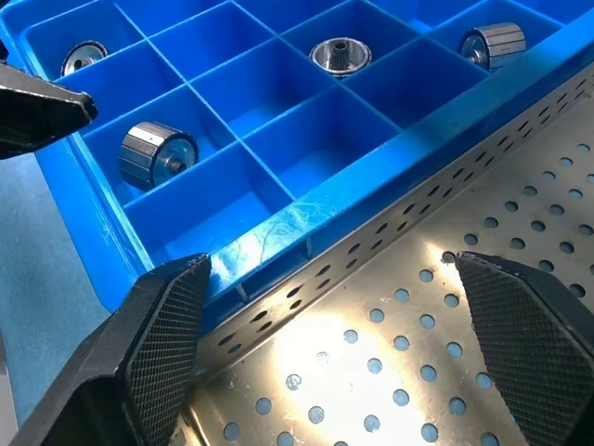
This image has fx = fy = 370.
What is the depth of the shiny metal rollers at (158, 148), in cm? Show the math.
Real size ≈ 3.6 cm
Edge pixels: (119, 171), (185, 133)
Size in pixels = √((185 - 119)² + (171 - 133)²) = 76 px
Distance from the camera = focal length · real size / size in pixels = 370 · 3.6 / 76 = 17.5 cm
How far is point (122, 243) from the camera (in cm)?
12.3
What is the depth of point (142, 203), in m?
0.152
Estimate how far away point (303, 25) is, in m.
0.207
